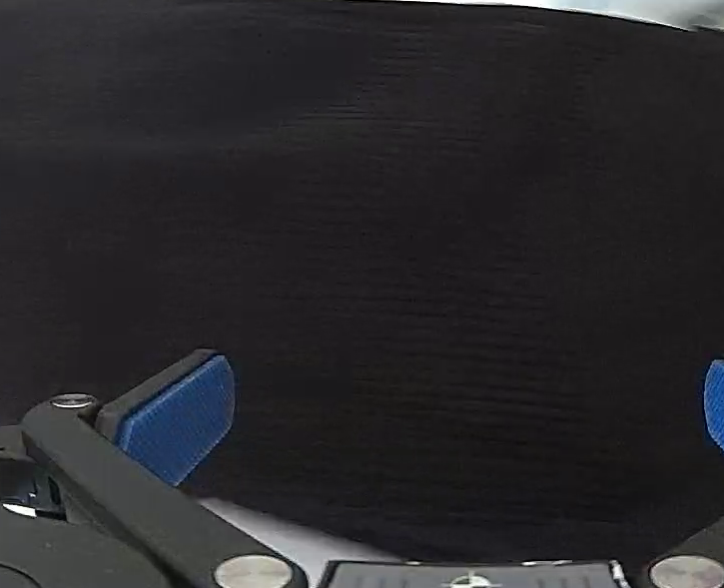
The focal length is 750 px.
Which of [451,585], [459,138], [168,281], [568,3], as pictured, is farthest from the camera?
[568,3]

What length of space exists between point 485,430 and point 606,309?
6.3 centimetres

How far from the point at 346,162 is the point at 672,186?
12.6 cm

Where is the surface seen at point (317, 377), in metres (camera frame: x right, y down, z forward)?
(-0.014, 0.025, 0.224)

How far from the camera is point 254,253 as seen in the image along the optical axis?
0.245 m

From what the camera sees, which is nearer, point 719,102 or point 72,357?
point 72,357

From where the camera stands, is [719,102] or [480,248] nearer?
[480,248]

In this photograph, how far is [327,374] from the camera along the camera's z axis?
0.224 metres

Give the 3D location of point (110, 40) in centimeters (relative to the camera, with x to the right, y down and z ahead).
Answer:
(-11.1, -10.4, 29.2)

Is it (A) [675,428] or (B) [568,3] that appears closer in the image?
(A) [675,428]

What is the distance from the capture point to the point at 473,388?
0.225 metres

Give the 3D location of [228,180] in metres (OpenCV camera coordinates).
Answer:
(-0.048, -0.039, 0.259)

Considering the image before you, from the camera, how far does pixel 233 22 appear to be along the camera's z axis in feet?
0.988

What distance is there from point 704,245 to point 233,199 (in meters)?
0.172

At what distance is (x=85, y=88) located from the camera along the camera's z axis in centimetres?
27.8

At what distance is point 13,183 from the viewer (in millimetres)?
250

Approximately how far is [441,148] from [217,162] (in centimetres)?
8.3

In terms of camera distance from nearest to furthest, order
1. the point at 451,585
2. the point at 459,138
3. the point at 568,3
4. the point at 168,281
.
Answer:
1. the point at 451,585
2. the point at 168,281
3. the point at 459,138
4. the point at 568,3

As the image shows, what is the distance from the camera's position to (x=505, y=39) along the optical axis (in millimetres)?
304

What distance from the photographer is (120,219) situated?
247 mm

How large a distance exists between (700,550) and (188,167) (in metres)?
0.229

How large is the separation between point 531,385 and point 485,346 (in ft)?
0.063

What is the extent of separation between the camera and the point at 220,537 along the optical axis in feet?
0.241
